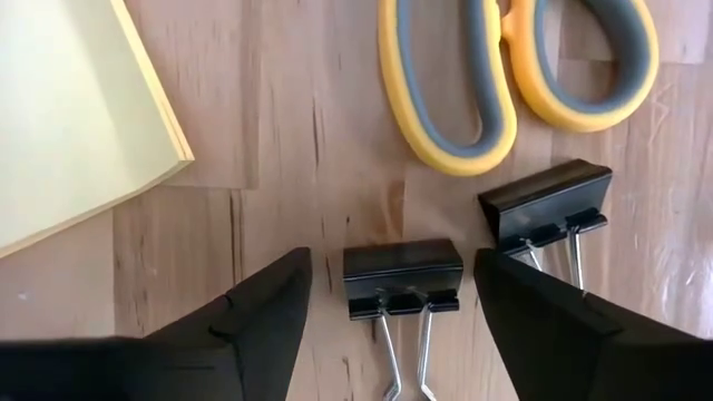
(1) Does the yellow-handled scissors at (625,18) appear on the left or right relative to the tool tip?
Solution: Confirmed: right.
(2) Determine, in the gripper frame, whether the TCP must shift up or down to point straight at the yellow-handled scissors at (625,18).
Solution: It's up in the gripper's frame.
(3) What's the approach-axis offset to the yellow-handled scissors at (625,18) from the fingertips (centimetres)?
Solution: Roughly 1.5 cm.
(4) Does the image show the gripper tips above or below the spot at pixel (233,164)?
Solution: The gripper tips appear below the spot at pixel (233,164) in the image.
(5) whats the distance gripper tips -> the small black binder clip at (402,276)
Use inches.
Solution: 0.4 in.
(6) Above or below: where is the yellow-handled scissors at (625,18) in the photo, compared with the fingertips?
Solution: In the photo, the yellow-handled scissors at (625,18) is above the fingertips.
